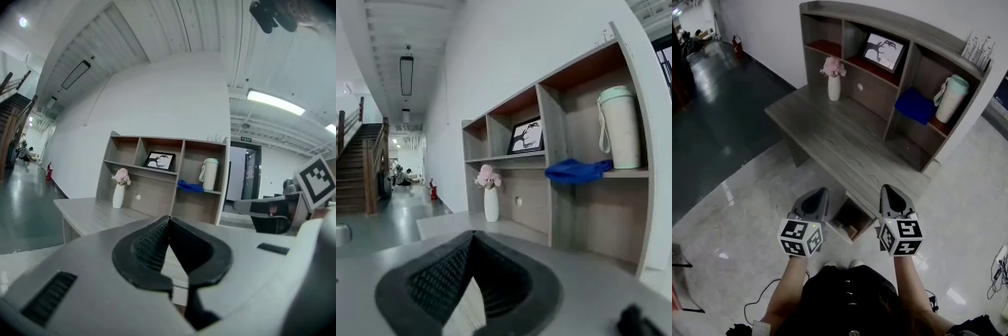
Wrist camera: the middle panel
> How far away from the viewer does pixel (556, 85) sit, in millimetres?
451 millimetres.
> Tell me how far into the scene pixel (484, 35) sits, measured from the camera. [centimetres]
89.2 centimetres.
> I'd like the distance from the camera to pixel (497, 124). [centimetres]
70.5 centimetres.
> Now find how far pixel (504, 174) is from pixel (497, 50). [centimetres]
74.4 centimetres.
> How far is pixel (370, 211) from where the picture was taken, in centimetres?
198.1 centimetres.
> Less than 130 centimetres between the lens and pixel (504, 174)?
Yes.
